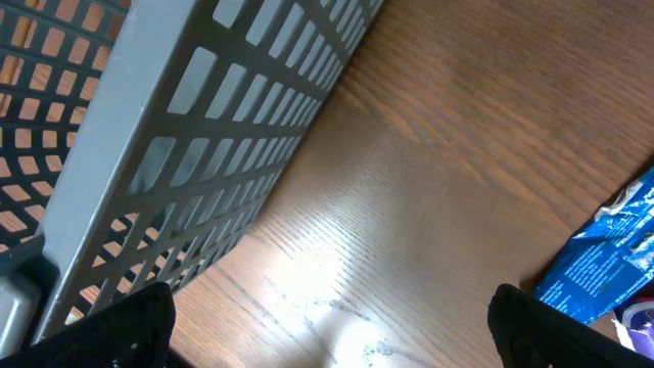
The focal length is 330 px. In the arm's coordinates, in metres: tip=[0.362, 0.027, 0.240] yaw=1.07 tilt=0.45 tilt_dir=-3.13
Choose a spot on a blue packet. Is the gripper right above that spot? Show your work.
Blue packet: pixel (603, 267)
Spot straight below the gripper: (385, 200)
Gap right in the image ≈ 0.184 m
Gap up in the image ≈ -0.046 m
Image right, in the arm's axes = (cos(yaw), sin(yaw)) = (cos(1.07), sin(1.07)) = (0.480, 0.877)
Image up, in the arm's axes = (-sin(yaw), cos(yaw)) = (-0.877, 0.480)
Move = gap right × image right + gap up × image up = 0.184 × (0.480, 0.877) + (-0.046) × (-0.877, 0.480) = (0.129, 0.139) m
Target = tip + move = (0.362, 0.027) + (0.129, 0.139) = (0.491, 0.166) m
Length of the move = √(0.129² + 0.139²) = 0.190 m
Lined up (within 0.02 m)? 0.190 ≥ 0.02, so no
